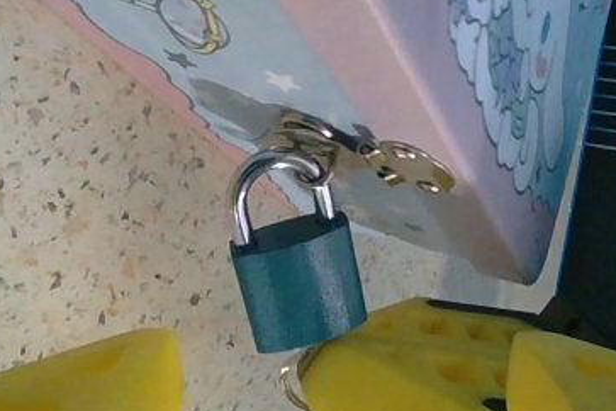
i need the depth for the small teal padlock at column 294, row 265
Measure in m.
0.132 m

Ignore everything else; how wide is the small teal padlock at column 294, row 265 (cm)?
2.5 cm

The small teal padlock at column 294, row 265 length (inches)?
1.6 in

